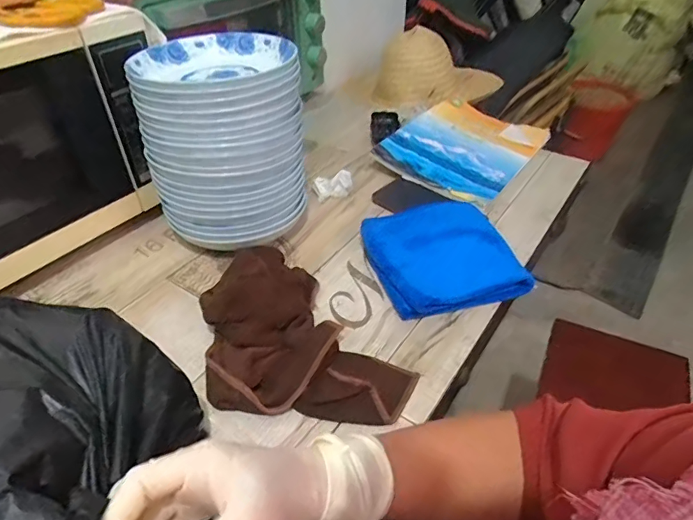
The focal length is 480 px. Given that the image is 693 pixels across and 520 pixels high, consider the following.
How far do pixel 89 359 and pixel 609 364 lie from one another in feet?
3.029

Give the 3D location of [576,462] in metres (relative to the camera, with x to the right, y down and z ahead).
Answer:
(0.178, 0.157, 0.370)

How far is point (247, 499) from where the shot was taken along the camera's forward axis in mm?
262

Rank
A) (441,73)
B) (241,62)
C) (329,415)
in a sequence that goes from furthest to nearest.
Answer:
1. (441,73)
2. (241,62)
3. (329,415)

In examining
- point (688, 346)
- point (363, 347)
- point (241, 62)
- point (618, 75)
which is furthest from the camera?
point (618, 75)

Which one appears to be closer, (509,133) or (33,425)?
(33,425)

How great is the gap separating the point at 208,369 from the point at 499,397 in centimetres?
114.9

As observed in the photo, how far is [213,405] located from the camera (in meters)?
0.460

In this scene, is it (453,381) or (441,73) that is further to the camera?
(441,73)

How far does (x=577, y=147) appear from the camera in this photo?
7.456 feet

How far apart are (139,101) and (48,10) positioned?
0.457 ft

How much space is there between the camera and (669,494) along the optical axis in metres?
0.221

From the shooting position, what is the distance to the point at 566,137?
2.171 meters

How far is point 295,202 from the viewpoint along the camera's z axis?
0.636 metres

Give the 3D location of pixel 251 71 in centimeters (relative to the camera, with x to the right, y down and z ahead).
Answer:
(-11.5, -22.9, 57.7)

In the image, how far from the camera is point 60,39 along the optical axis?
1.700ft

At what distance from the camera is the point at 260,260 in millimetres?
558

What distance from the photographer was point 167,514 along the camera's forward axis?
0.928ft

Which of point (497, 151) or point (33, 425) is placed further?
point (497, 151)

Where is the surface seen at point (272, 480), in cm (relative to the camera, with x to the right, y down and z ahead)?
(-4.2, 12.4, 26.8)

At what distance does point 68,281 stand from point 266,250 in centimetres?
26.3

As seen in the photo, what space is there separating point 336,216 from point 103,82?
1.147ft

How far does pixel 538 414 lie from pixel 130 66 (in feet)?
1.802
